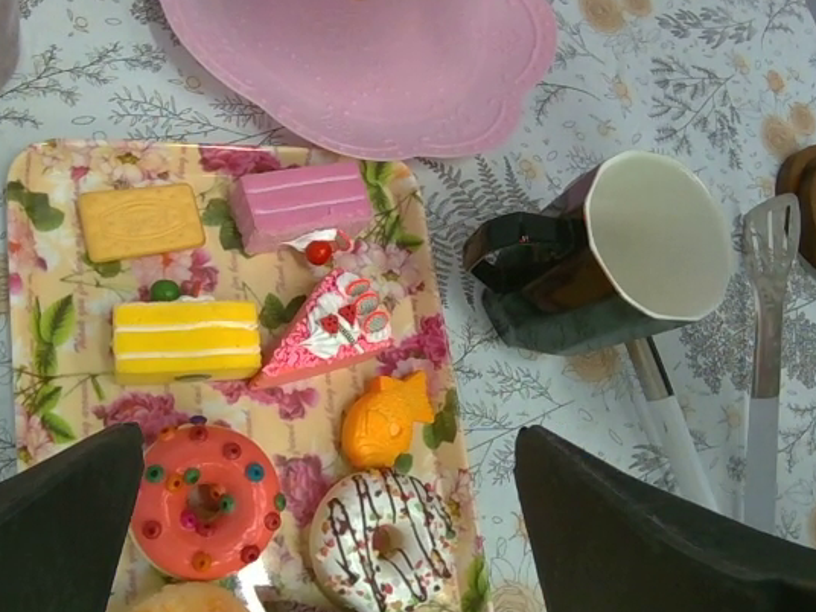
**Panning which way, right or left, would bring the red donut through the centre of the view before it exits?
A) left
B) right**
A

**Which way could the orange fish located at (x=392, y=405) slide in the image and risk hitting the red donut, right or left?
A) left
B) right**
A

